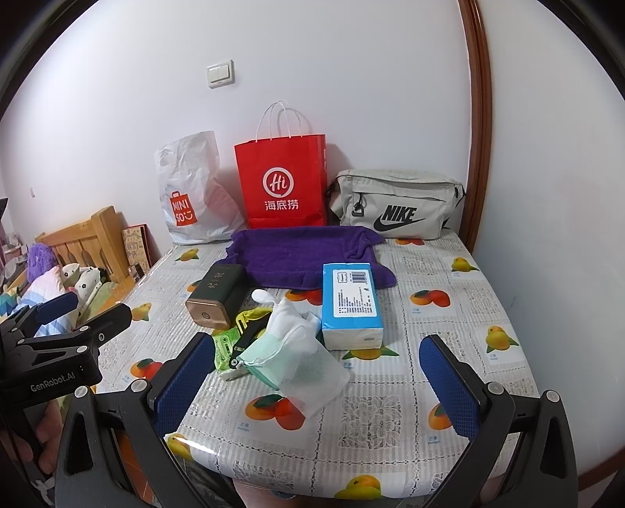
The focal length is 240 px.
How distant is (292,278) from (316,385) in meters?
0.223

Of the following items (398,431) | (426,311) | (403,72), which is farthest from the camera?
(403,72)

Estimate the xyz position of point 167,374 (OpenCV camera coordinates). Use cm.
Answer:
(-5.6, 4.0, 7.0)

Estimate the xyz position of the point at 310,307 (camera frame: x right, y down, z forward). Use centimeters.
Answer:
(-1.3, 7.8, 44.6)

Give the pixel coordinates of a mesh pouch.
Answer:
[313, 375]

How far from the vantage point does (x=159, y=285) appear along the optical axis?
0.522 m

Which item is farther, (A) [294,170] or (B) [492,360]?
(A) [294,170]

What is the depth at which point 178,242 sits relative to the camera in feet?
2.234

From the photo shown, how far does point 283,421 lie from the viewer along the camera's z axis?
0.265 meters

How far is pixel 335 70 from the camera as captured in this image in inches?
20.73

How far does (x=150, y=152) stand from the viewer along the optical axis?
26.60 inches

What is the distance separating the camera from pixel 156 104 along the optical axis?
1.880 ft

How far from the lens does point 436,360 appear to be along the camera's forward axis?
9.0cm

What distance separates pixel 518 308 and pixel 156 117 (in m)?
1.304

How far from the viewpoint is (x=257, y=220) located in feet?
2.258

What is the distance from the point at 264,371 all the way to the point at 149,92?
98.4cm

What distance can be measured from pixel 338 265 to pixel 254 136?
20.06 inches

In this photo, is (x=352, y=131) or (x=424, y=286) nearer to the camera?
(x=424, y=286)
